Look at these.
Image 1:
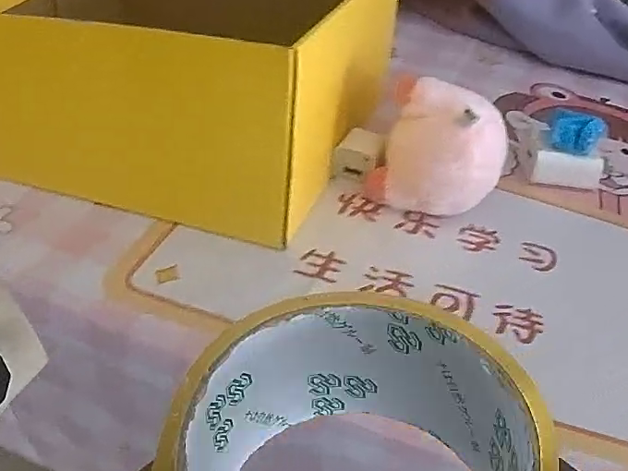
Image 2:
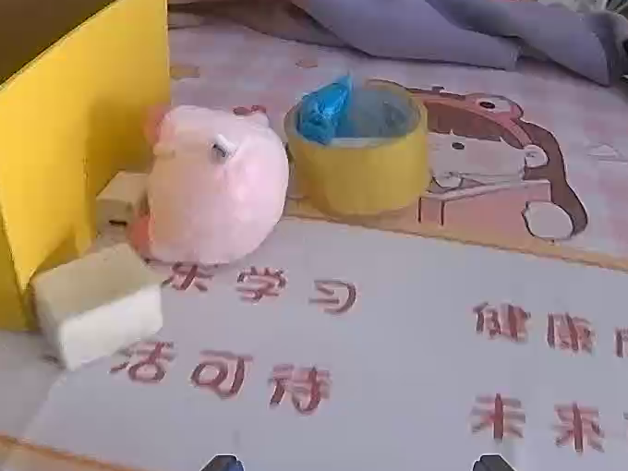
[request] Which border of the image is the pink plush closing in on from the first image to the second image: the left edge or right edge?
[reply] left edge
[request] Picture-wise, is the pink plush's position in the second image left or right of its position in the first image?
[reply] left
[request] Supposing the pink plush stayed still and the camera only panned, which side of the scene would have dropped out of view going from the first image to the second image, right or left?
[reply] left
